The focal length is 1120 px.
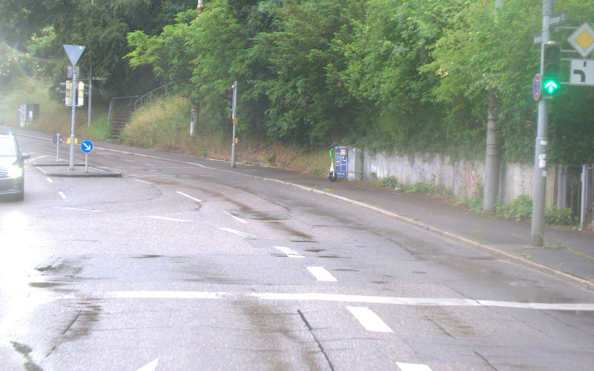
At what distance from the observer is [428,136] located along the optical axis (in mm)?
31035

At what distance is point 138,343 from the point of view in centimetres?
897

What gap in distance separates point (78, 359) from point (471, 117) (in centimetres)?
2008

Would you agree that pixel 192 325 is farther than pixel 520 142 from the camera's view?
No

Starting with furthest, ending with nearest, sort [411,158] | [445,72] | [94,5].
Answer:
[94,5], [411,158], [445,72]

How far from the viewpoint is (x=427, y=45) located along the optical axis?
28375 mm

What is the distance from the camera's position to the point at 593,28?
1759 cm

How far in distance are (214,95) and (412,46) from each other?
21657 millimetres

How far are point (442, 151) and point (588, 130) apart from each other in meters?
7.85

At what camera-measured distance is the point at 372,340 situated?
30.7 feet

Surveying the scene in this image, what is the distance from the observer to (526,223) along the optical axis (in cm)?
2237

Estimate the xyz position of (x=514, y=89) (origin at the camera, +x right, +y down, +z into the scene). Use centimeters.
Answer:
(412, -181, 2113)

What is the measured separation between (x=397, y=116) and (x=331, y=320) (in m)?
22.9

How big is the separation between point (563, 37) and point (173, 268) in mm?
7498

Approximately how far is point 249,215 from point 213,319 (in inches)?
541

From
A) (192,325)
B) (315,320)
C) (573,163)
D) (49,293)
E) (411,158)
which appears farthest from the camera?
(411,158)

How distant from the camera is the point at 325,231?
20889mm

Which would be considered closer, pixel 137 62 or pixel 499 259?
pixel 499 259

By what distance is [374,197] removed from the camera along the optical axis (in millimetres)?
29061

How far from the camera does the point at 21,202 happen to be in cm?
2587

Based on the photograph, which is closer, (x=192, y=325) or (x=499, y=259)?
(x=192, y=325)

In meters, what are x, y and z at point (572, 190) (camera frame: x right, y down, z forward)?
(5.39, 0.09, 21.86)

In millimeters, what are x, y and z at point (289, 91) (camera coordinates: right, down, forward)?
(-282, -3519, 42113)
